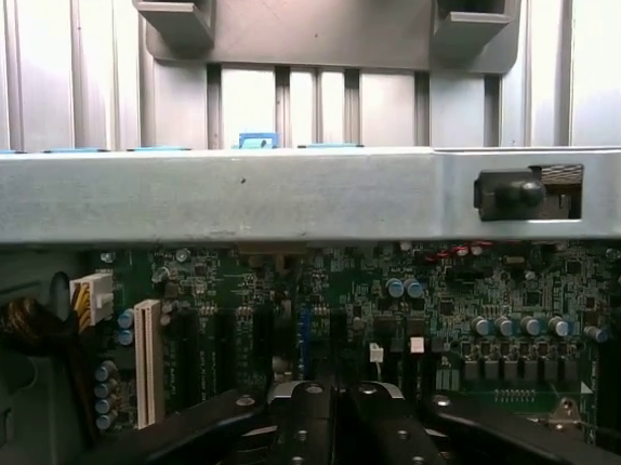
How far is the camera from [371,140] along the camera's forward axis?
0.244 meters

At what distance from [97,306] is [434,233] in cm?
19.2

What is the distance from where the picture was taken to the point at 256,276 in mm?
230

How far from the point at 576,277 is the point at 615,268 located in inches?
0.82

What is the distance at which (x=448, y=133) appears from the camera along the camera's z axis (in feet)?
0.795

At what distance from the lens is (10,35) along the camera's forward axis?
243mm

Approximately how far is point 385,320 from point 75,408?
0.174 metres

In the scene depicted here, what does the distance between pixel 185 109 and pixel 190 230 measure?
0.618ft

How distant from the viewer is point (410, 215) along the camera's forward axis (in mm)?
77

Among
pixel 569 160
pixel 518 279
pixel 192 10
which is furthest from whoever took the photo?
pixel 518 279

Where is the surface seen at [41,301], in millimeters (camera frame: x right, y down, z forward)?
(-131, 33, 204)

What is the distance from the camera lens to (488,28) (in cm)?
20.3

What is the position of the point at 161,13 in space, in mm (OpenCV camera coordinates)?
(-72, -106, 204)

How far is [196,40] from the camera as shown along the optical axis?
0.760ft

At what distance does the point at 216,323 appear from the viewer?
8.94 inches

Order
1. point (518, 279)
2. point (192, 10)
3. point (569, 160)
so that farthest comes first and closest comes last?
point (518, 279)
point (192, 10)
point (569, 160)

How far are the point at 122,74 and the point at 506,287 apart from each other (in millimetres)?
247

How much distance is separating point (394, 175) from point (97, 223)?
0.181 ft

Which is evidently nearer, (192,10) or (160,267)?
(192,10)

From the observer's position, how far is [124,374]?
0.771 ft

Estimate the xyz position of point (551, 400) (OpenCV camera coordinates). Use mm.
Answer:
(130, 91, 229)

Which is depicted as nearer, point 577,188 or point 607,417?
point 577,188

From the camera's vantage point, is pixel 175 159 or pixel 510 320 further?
pixel 510 320
